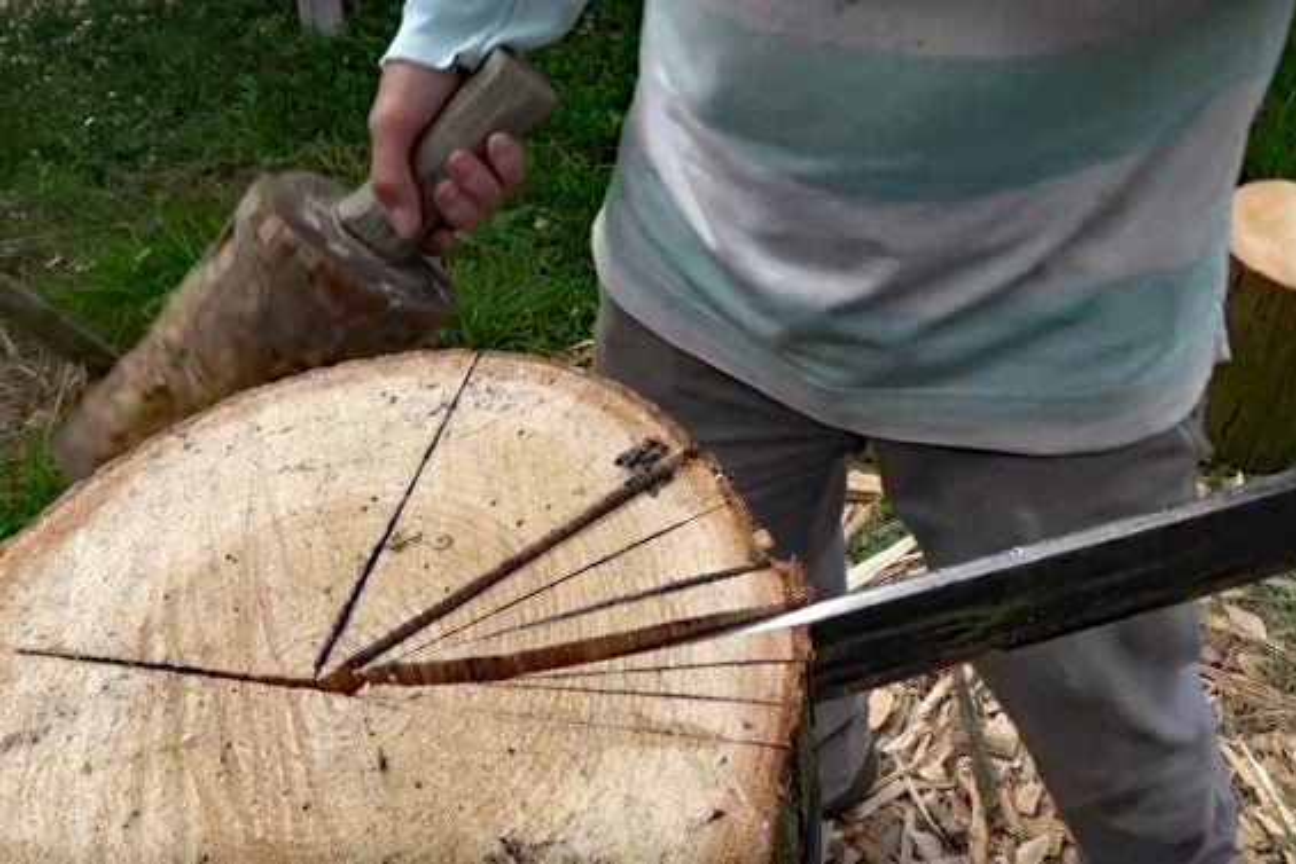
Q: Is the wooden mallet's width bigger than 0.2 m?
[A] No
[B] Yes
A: [A]
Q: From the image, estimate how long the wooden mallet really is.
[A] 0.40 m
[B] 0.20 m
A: [A]
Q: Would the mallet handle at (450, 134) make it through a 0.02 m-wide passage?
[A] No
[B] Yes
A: [A]
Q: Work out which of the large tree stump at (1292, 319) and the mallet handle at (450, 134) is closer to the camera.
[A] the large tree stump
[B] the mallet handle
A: [B]
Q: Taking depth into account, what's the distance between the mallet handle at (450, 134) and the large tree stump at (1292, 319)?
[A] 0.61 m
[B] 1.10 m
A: [B]
